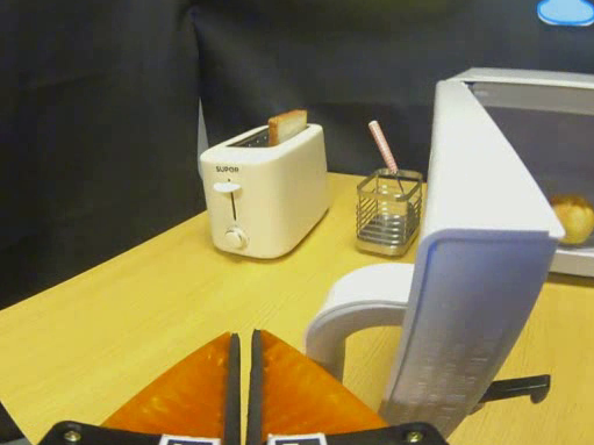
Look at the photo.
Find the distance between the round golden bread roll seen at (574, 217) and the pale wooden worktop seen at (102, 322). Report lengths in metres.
0.543 m.
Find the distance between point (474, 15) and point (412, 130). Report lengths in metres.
0.295 m.
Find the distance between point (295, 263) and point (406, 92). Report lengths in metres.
0.458 m.
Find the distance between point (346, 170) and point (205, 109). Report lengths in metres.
0.460 m.
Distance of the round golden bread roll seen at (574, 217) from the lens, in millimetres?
335 mm.
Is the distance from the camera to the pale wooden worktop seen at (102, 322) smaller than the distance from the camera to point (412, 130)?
Yes.
